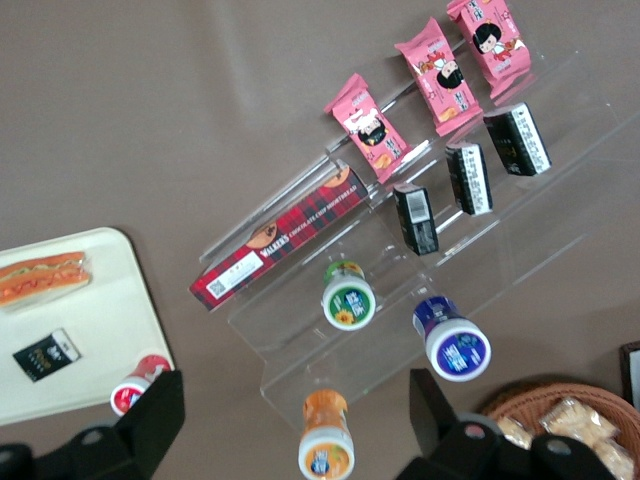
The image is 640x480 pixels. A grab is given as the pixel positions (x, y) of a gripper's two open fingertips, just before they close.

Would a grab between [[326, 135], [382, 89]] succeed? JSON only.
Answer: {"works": true}

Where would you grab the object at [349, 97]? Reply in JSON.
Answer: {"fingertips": [[328, 126], [381, 101]]}

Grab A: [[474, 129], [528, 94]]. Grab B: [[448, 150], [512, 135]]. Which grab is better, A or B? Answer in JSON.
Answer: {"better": "A", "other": "finger_hits_object"}

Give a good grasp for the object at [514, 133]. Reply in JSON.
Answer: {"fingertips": [[496, 103], [526, 178]]}

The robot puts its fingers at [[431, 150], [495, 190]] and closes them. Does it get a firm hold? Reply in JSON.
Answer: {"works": true}

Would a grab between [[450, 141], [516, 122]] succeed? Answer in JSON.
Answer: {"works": false, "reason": "finger_hits_object"}

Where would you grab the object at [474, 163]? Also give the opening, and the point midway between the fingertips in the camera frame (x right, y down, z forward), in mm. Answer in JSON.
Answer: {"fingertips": [[434, 191], [496, 170]], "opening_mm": 72, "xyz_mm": [156, -66, 427]}

